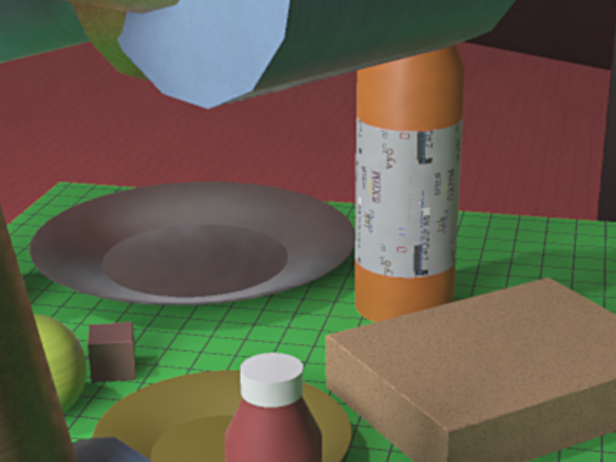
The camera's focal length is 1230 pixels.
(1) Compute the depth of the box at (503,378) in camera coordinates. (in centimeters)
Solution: It's roughly 75 cm from the lens.
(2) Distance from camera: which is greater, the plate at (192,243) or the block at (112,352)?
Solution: The more distant is the plate.
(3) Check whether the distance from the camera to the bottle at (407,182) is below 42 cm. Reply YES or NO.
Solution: NO
